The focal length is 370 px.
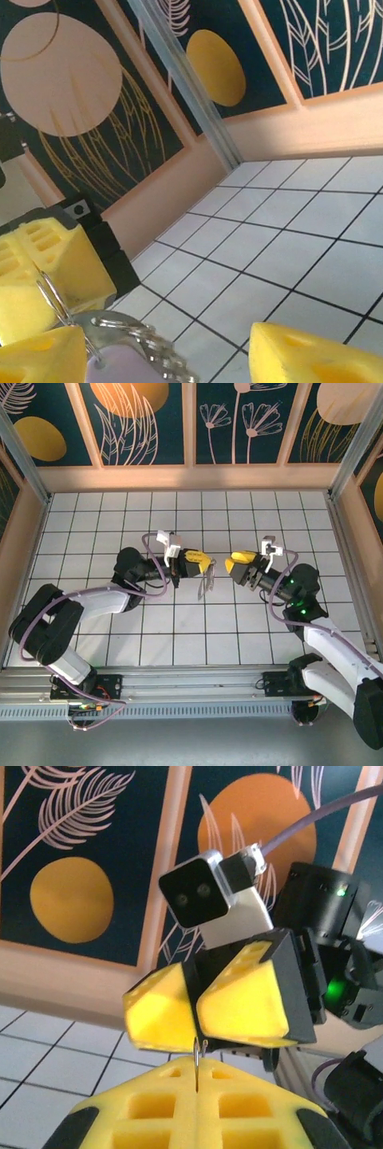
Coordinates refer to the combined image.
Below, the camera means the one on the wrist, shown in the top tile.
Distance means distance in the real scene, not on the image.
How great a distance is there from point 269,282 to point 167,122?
1.669ft

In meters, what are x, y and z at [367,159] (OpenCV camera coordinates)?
(0.292, -0.053, 0.642)

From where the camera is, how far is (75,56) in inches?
30.68

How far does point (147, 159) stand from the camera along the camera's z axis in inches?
34.20

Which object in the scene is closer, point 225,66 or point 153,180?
point 225,66

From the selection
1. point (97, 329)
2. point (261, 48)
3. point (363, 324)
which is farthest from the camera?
point (261, 48)

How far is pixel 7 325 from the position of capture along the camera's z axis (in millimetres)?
129

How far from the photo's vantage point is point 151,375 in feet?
0.417

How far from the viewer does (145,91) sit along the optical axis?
86.1cm

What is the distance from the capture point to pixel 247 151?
3.062 feet

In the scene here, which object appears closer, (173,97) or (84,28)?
(84,28)

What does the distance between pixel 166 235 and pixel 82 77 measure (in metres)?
0.387

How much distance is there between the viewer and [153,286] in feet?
2.152

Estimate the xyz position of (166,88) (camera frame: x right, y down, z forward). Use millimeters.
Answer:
(-60, -245, 889)

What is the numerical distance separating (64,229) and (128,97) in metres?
0.731

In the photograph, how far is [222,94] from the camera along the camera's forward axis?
870mm

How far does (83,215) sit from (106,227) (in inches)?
0.62
